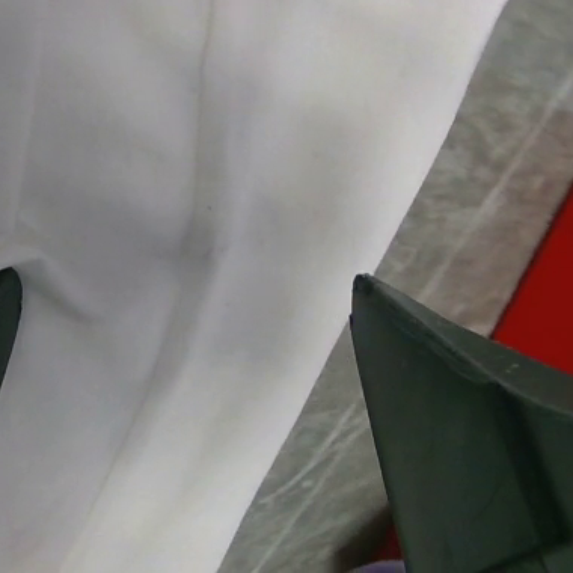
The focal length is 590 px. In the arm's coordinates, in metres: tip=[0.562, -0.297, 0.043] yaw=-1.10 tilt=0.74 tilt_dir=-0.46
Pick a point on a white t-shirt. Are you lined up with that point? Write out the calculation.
White t-shirt: pixel (156, 82)
Where the gripper would land, going straight down: (139, 252)
Offset right in the picture: about 0.007 m
Offset up in the picture: about 0.047 m
Picture right, in the arm's axes = (cos(yaw), sin(yaw)) = (cos(-1.10), sin(-1.10)) = (0.454, -0.891)
Picture up, in the arm's axes = (-sin(yaw), cos(yaw)) = (0.891, 0.454)
Move = offset right * picture right + offset up * picture up = 0.007 * (0.454, -0.891) + 0.047 * (0.891, 0.454) = (0.045, 0.015) m
New position = tip + move = (0.562, -0.297) + (0.045, 0.015) = (0.607, -0.282) m
Distance to move = sqrt(0.045^2 + 0.015^2) = 0.047 m
Lined up (within 0.02 m)? 0.047 >= 0.02, so no
